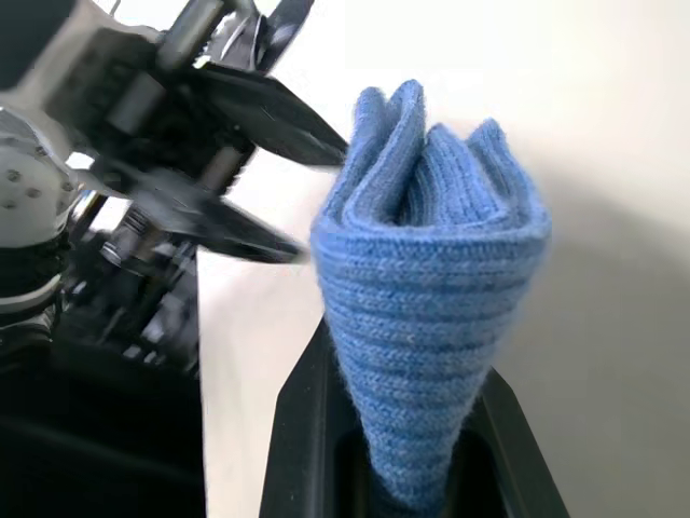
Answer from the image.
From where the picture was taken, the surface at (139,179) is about 14.9cm away.
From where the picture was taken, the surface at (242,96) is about 15.2cm away.
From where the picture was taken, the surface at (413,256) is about 4.9cm away.
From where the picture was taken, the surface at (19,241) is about 24.5cm away.
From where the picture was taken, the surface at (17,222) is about 23.6cm away.
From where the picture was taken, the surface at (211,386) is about 31.3cm away.
